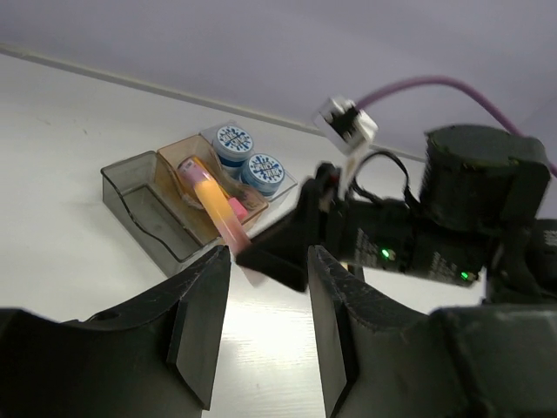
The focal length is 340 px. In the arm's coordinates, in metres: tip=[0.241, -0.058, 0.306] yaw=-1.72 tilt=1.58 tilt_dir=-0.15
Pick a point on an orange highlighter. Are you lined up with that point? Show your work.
Orange highlighter: at (207, 191)
Where the gripper would land if lowered straight down: (165, 394)
Gap right in the image ≈ -0.016 m, ignoring height (the point only appears right of the landing spot because of the viewpoint)
Gap up in the image ≈ 0.137 m
Image right, in the arm's axes = (cos(yaw), sin(yaw)) = (cos(-1.72), sin(-1.72)) = (-0.149, -0.989)
Image up, in the arm's axes = (-sin(yaw), cos(yaw)) = (0.989, -0.149)
Move = gap right × image right + gap up × image up = -0.016 × (-0.149, -0.989) + 0.137 × (0.989, -0.149) = (0.138, -0.005) m
Goal = tip + move = (0.241, -0.058) + (0.138, -0.005) = (0.379, -0.063) m
Distance to move = √(0.138² + (-0.005)²) = 0.138 m
Lined up (within 0.02 m)? 0.138 ≥ 0.02, so no
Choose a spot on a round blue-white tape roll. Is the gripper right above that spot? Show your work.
Round blue-white tape roll: at (262, 173)
Where the gripper would land if lowered straight down: (165, 394)
Gap right in the image ≈ 0.073 m
Gap up in the image ≈ 0.296 m
Image right, in the arm's axes = (cos(yaw), sin(yaw)) = (cos(-1.72), sin(-1.72)) = (-0.149, -0.989)
Image up, in the arm's axes = (-sin(yaw), cos(yaw)) = (0.989, -0.149)
Move = gap right × image right + gap up × image up = 0.073 × (-0.149, -0.989) + 0.296 × (0.989, -0.149) = (0.282, -0.116) m
Goal = tip + move = (0.241, -0.058) + (0.282, -0.116) = (0.523, -0.174) m
Distance to move = √(0.282² + (-0.116)²) = 0.305 m
Lined up (within 0.02 m)? 0.305 ≥ 0.02, so no
